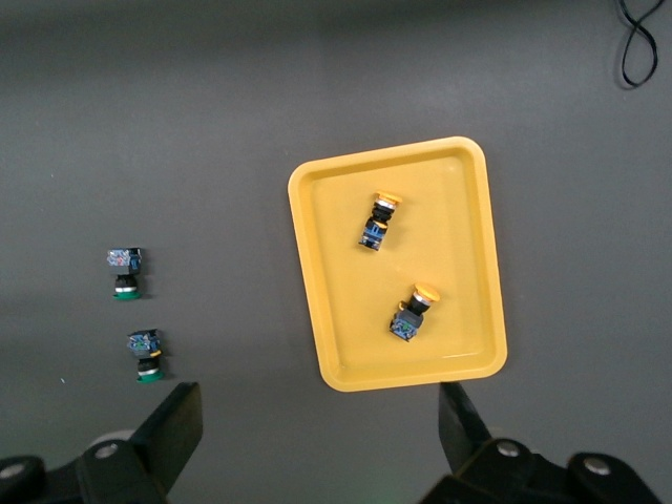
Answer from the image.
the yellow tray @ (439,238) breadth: 0.267 m
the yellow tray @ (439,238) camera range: 0.574 m
